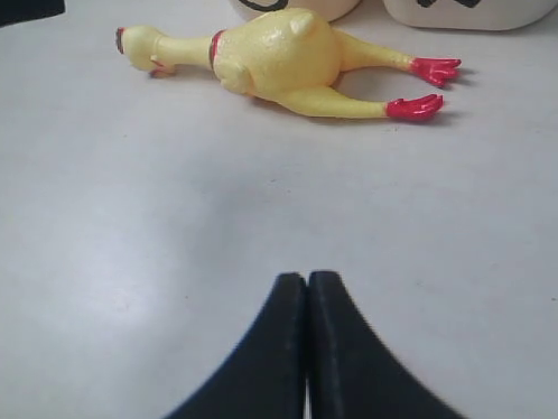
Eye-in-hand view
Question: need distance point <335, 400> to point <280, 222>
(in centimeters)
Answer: 36.5 cm

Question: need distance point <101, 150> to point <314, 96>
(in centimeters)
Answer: 24.9 cm

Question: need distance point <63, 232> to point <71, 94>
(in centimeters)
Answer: 20.9 cm

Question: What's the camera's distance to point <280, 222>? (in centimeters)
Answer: 43.9 cm

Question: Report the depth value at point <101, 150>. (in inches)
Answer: 22.9 in

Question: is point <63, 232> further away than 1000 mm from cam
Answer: no

